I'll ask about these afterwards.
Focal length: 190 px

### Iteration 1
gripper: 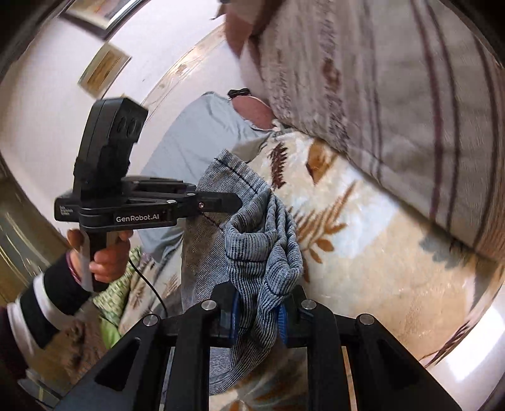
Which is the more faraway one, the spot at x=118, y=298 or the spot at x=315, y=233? spot at x=118, y=298

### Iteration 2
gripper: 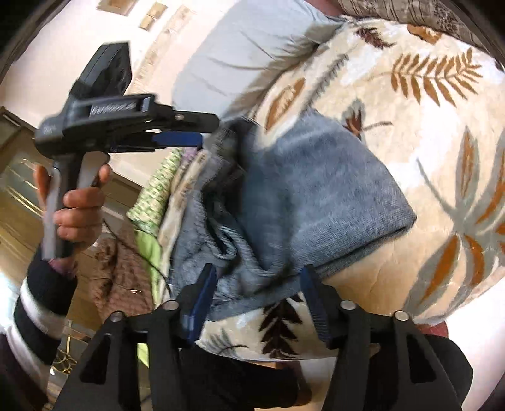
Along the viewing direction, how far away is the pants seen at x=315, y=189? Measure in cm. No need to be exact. 16
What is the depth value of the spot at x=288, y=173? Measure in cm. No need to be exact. 19
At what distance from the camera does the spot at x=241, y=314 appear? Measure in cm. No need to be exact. 19
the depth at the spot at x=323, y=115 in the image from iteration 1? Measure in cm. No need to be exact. 24
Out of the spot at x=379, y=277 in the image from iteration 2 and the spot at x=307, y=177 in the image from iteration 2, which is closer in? spot at x=379, y=277 in the image from iteration 2
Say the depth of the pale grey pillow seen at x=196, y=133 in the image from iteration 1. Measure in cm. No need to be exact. 61
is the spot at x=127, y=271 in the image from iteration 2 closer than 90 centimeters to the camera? Yes.
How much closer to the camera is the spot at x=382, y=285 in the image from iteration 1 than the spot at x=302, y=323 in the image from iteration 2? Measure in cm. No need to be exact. 3
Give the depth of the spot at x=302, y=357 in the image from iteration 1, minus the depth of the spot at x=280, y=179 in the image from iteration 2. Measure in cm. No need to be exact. -7
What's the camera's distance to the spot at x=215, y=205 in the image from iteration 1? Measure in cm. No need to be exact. 16
